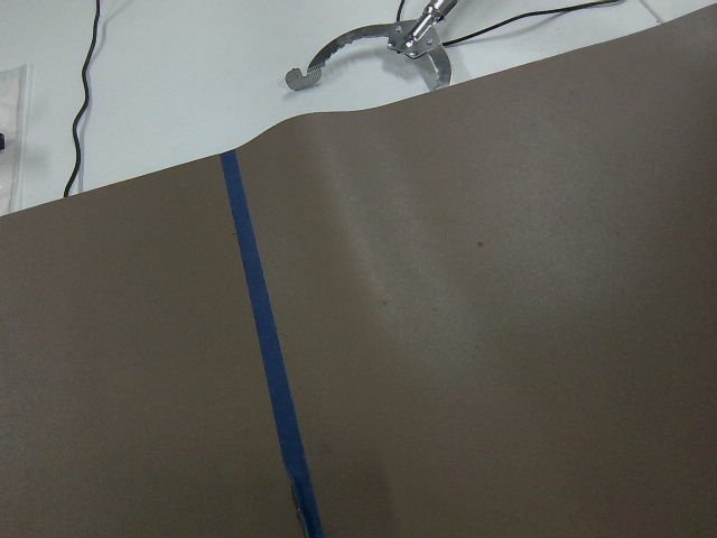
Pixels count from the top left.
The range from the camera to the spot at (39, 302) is 29.3 centimetres.
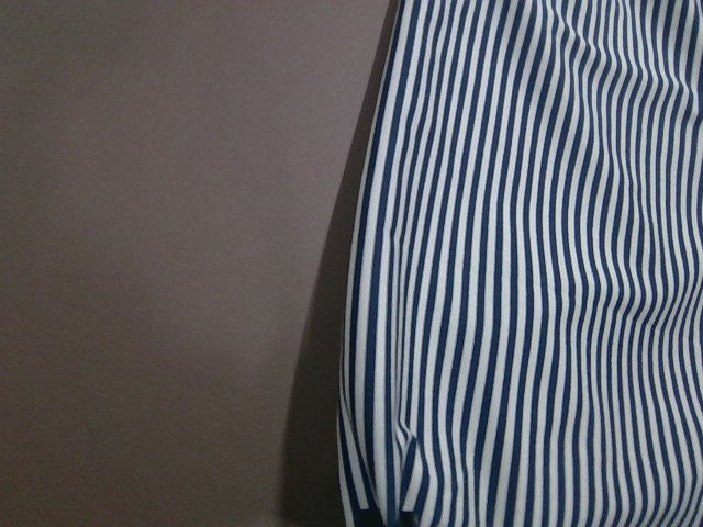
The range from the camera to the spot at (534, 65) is 22.9 centimetres.
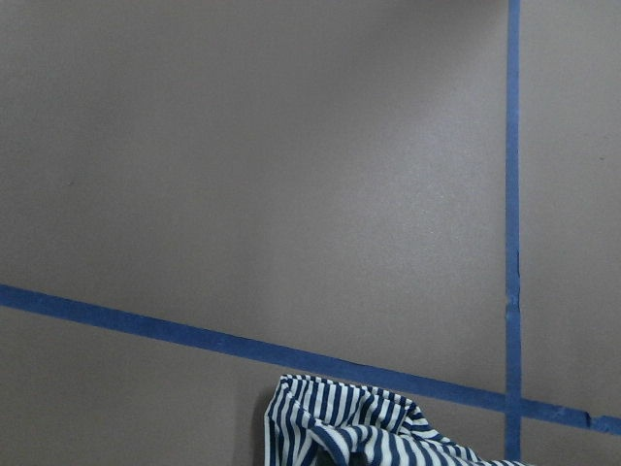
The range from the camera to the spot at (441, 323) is 26.3 centimetres.
